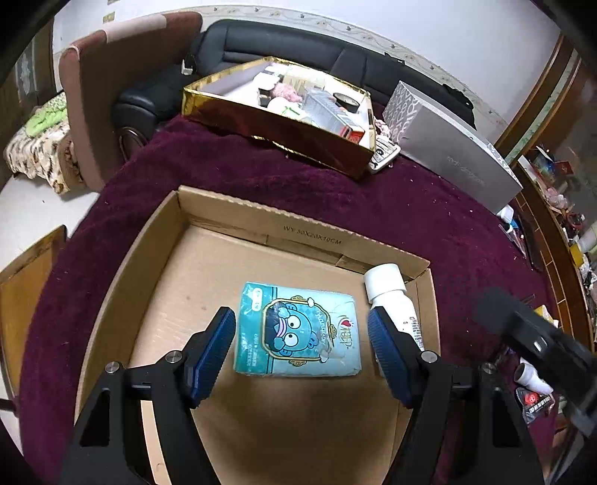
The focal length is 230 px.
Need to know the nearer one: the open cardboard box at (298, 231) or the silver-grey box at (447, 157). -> the open cardboard box
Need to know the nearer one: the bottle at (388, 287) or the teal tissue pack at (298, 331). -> the teal tissue pack
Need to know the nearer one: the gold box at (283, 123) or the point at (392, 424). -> the point at (392, 424)
